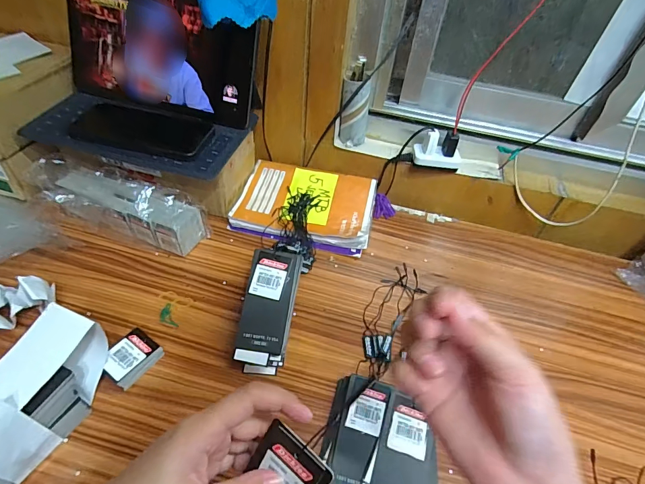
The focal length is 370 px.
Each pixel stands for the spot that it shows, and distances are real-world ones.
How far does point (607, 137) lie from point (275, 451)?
24.28 inches

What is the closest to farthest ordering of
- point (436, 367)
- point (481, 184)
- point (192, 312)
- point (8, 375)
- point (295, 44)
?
point (436, 367) < point (8, 375) < point (192, 312) < point (295, 44) < point (481, 184)

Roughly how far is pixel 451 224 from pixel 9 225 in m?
0.63

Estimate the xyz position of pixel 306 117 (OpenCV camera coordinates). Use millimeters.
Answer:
(-24, -193, 581)

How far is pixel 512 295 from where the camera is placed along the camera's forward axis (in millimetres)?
513

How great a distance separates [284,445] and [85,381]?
25.7 centimetres

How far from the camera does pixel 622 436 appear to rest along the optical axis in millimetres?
394

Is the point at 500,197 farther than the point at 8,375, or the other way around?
the point at 500,197

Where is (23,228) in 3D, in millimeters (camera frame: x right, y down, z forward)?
(-396, -18, 504)

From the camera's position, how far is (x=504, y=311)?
1.618ft

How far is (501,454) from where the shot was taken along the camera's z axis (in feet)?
0.63

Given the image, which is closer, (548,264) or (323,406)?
(323,406)

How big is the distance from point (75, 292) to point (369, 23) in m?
0.52

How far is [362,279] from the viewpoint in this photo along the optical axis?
20.26 inches

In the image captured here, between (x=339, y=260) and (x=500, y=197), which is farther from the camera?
(x=500, y=197)

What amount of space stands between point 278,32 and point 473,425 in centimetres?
49.8

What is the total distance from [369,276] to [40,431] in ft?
1.25

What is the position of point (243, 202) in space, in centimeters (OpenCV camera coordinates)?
(-12.1, -6.1, 57.9)

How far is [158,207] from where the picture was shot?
481mm

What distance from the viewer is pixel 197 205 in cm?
50.8

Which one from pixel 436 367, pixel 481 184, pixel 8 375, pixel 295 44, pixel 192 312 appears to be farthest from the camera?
pixel 481 184

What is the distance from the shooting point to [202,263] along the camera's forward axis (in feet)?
1.68

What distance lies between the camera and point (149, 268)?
1.640 feet
